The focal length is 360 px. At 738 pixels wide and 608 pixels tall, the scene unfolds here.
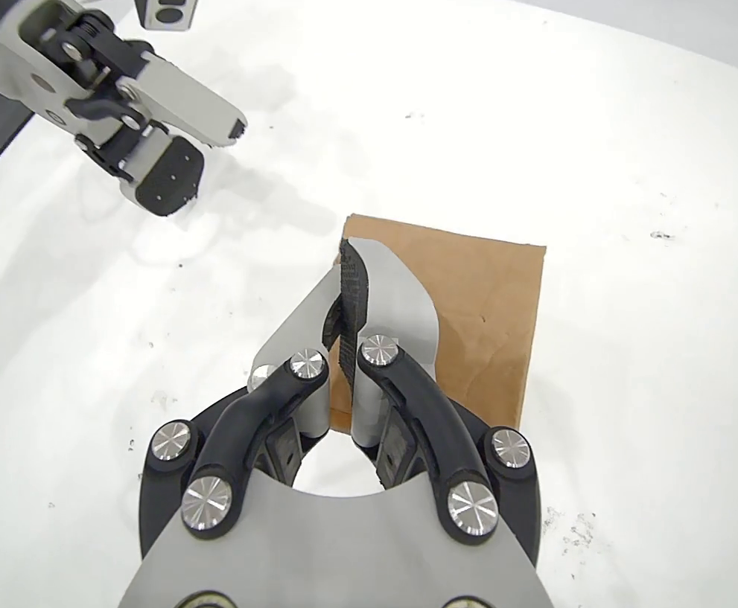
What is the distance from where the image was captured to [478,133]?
0.791ft

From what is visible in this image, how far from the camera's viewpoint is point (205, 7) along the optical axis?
0.326m

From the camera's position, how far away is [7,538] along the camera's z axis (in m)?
0.238

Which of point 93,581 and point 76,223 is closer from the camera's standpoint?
point 93,581

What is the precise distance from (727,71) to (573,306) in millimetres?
209

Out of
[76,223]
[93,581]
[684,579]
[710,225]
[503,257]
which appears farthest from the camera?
[76,223]

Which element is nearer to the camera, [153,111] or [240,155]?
[153,111]

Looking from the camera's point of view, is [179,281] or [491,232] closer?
[491,232]

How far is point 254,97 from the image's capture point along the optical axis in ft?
0.941

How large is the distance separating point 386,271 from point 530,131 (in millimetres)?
199

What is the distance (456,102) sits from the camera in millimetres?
250

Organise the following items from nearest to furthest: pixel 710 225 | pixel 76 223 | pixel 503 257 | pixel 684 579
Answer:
pixel 503 257 < pixel 684 579 < pixel 710 225 < pixel 76 223

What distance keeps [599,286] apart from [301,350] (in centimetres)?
19.2

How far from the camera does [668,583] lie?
0.173 m

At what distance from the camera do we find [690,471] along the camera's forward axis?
0.181 m

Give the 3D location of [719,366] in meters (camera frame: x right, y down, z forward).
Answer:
(0.186, 0.035, 0.187)

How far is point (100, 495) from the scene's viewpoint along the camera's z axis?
23.4 centimetres

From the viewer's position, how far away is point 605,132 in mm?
224

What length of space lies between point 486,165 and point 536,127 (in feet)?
0.150

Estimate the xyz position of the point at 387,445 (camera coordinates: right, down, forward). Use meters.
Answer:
(0.003, 0.032, 0.086)

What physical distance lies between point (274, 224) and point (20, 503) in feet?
0.863

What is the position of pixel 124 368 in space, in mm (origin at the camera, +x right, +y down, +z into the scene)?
(-175, 47, 251)

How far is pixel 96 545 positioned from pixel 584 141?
1.342 ft
